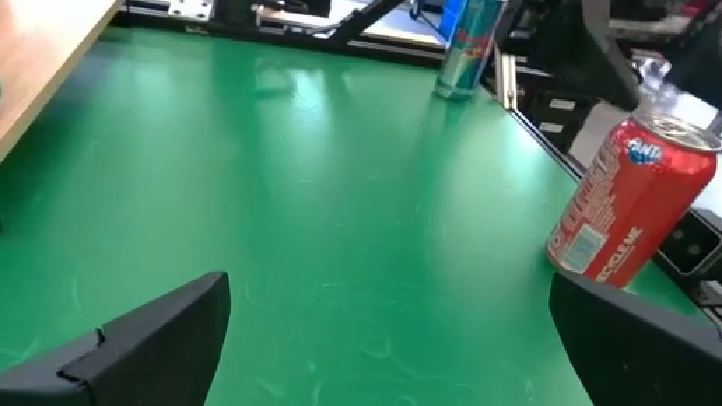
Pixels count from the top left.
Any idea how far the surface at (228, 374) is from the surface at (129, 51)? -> Around 419mm.
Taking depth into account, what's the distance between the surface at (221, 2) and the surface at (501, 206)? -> Around 434mm.
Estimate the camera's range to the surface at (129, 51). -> Around 497mm.
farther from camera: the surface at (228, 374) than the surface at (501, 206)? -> No.
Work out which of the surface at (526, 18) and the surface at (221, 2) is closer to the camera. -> The surface at (526, 18).
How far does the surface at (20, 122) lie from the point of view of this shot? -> Around 280mm.
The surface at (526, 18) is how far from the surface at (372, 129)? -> Around 195mm.
